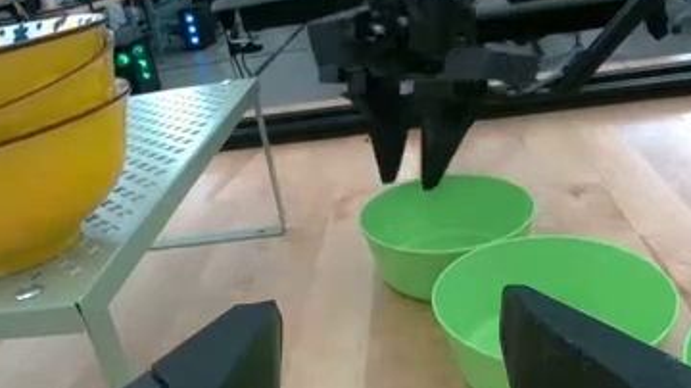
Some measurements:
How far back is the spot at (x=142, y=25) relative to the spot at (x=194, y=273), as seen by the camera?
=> 399.6 cm
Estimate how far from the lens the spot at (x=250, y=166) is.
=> 71.7 cm
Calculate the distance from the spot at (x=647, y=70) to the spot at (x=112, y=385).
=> 71.4 cm
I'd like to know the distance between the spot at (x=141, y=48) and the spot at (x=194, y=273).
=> 437.0 cm
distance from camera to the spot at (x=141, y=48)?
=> 449.9 cm
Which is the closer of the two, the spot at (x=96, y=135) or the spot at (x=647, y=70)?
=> the spot at (x=96, y=135)
